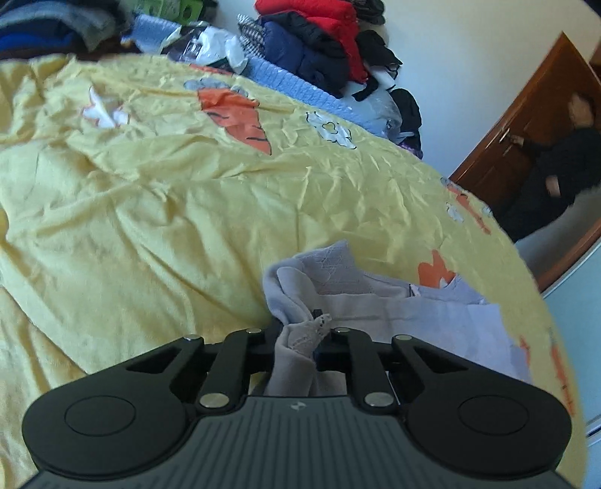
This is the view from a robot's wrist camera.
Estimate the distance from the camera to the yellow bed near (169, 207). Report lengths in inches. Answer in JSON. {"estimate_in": 6.4}
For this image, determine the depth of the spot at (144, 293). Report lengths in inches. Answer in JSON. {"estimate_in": 4.8}
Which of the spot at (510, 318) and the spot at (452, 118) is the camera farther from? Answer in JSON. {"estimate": "spot at (452, 118)"}
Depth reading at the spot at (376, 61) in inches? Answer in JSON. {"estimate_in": 48.0}
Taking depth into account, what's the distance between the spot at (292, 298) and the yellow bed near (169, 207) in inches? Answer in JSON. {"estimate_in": 3.8}
